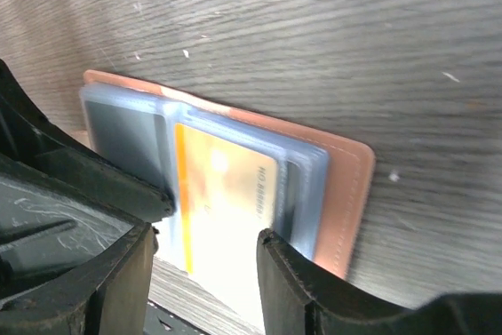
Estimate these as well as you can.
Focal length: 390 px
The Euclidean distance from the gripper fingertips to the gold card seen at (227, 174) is 1.1 in.
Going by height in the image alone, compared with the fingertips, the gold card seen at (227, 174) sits higher.
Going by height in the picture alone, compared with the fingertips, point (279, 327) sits lower.
